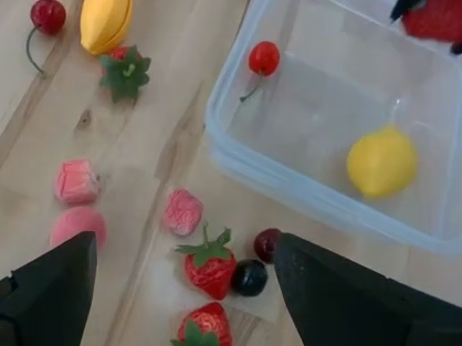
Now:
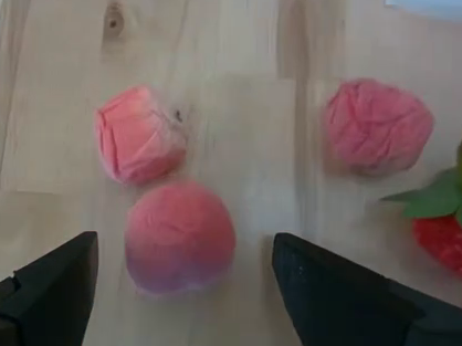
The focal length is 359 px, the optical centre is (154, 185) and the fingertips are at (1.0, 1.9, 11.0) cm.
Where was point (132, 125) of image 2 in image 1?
[75, 175]
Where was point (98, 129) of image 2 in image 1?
[59, 172]
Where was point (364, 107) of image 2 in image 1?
[176, 201]
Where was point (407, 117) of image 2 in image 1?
[189, 210]
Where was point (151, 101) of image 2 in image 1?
[88, 168]
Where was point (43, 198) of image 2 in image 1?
[17, 195]
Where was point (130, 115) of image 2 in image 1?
[77, 171]
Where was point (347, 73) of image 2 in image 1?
[186, 185]
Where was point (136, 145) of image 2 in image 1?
[74, 185]
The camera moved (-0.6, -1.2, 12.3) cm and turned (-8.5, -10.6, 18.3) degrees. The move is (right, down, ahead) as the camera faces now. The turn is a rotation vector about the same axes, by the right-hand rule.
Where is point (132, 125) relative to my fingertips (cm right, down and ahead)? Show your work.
In image 1: (75, 175)
Lens distortion: small, but the point shifts too little to triangulate reliably
Estimated depth ≈ 10.4 cm
Right of the camera = (x - centre x) · depth / focal length = (132 - 154) · 10.4 / 359 = -0.6 cm
Down from the camera = (y - centre y) · depth / focal length = (125 - 185) · 10.4 / 359 = -1.7 cm
From the fingertips = (right, down, depth) - fingertips = (-0.6, -1.7, 10.4) - (1.0, 1.9, 11.0) = (-1.6, -3.6, -0.6) cm
Between the fingers? no
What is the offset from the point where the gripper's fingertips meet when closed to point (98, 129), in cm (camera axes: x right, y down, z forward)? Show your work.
In image 1: (59, 172)
Lens distortion: small
Without the rotation = (59, 172) rotated by (8.5, 10.6, -18.3) degrees = (118, 140)
Disparity in x = 118 - 98 = 20 px
Pixels from centre = 118 - 154 = -36 px
Depth = (focal length · move right - pixels from centre · move ahead) / disparity = (359 · (-0.6) - (-36) · 12.3) / 20 = (-215.4 - (-442.8)) / 20 = 227.4 / 20 = 11.4 cm
Right of the camera = (x - centre x) · depth / focal length = (98 - 154) · 11.4 / 359 = -1.8 cm
Down from the camera = (y - centre y) · depth / focal length = (129 - 185) · 11.4 / 359 = -1.8 cm
From the fingertips = (right, down, depth) - fingertips = (-1.8, -1.8, 11.4) - (1.0, 1.9, 11.0) = (-2.8, -3.7, 0.4) cm
Between the fingers? no
